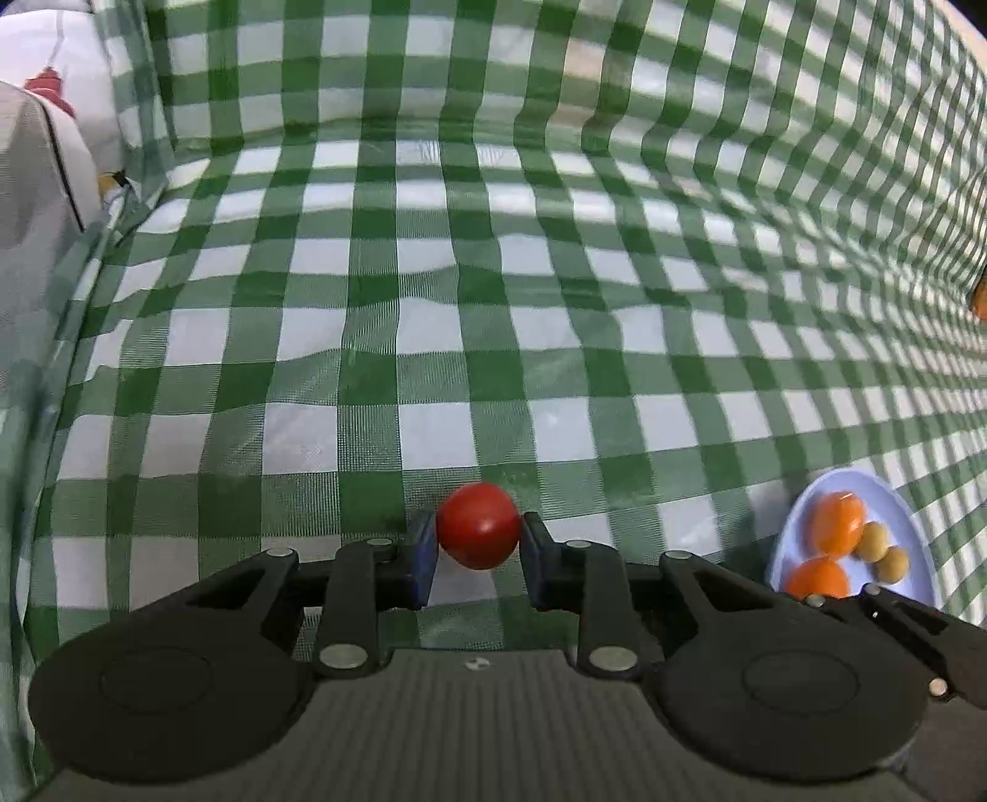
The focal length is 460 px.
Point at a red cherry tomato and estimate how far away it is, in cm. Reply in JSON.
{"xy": [478, 524], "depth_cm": 14.4}
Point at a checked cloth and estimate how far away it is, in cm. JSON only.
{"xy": [639, 266], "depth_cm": 29.5}
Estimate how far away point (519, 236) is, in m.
0.282
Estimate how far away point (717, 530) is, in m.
0.215
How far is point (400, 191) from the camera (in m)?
0.285
